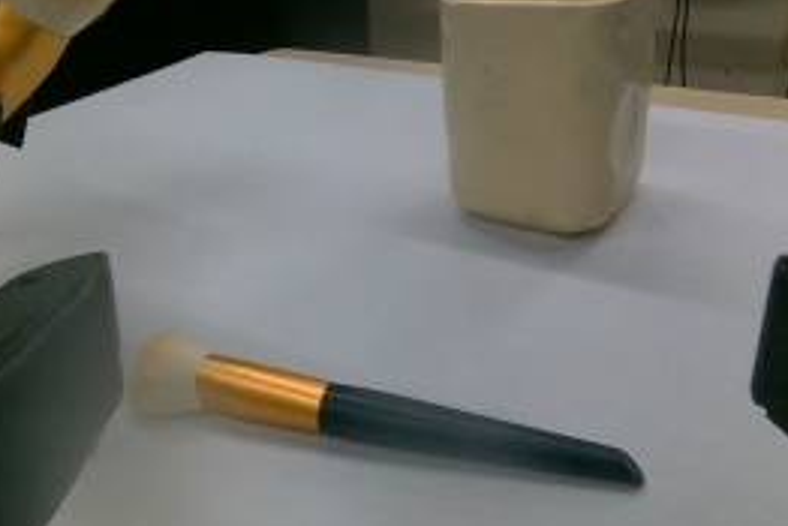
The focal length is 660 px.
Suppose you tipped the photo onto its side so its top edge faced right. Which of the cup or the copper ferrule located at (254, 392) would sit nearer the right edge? the cup
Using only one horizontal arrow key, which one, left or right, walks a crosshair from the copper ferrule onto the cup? right
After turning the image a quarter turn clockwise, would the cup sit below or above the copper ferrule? below
